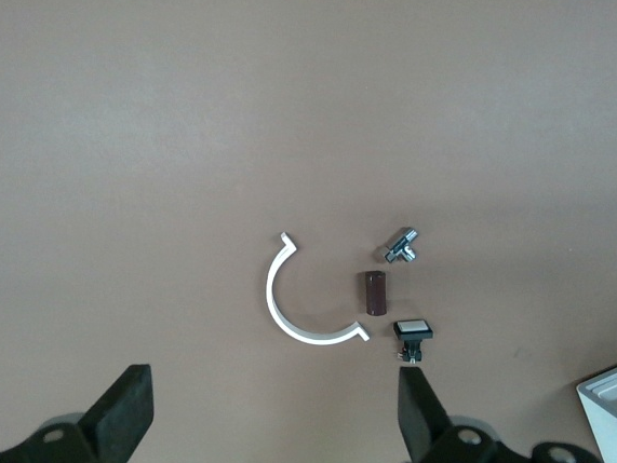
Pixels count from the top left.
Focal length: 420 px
I'd like the distance from the camera to the point at (540, 244). (Unit: centimeters)

The depth is 62.9 centimeters.

Tell me if the point at (197, 284) is nearer to the camera than 40 centimeters. (yes/no)

No.

Depth estimate for the point at (338, 209), please. (Unit: centimeters)

Somewhere near 60.4 centimeters.

How far do you reckon the point at (189, 305) is from the point at (540, 244) in centimeters?

They're about 53.2 centimeters apart.

Estimate depth: the point at (189, 305). (Unit: centimeters)

Its depth is about 61.6 centimeters.

